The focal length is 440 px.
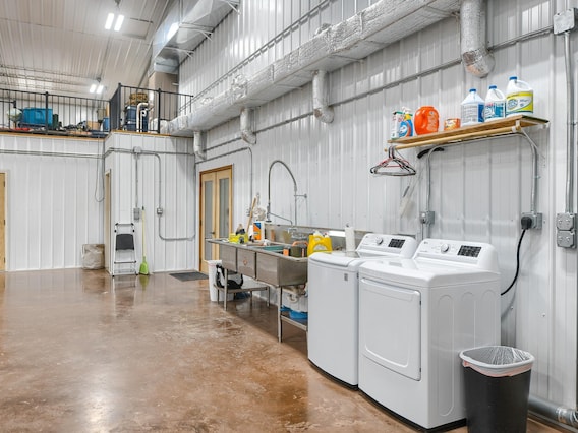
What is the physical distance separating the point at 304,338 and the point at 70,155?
7191 millimetres

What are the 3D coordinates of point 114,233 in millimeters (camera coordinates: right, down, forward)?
(-3311, 318, 8391)

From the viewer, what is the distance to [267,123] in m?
6.20

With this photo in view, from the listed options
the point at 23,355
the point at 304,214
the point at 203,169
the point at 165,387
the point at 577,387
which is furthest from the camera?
the point at 203,169

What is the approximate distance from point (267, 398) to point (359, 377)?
2.20 feet

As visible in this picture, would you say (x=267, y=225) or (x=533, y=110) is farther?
(x=267, y=225)

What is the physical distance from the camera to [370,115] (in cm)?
425

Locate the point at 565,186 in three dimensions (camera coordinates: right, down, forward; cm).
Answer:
(165, -18, 266)

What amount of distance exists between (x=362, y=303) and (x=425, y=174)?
128 cm

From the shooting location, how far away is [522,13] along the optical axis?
291 cm

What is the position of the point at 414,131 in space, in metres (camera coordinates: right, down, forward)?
(0.97, -0.66, 3.44)

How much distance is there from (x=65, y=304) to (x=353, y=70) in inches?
189

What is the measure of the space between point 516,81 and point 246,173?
4.55m

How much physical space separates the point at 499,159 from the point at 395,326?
1373 millimetres

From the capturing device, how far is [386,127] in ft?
13.3

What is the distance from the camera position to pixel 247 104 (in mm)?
6159

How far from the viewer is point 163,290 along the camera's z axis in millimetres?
7083

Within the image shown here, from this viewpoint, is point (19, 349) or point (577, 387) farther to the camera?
point (19, 349)

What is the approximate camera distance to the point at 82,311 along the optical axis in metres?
5.63

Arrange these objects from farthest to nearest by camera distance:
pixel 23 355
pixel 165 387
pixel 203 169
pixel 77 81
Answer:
1. pixel 77 81
2. pixel 203 169
3. pixel 23 355
4. pixel 165 387

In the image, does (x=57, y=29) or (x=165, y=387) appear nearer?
(x=165, y=387)

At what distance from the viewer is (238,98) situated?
5.94 m

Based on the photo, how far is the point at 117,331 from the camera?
4.74m
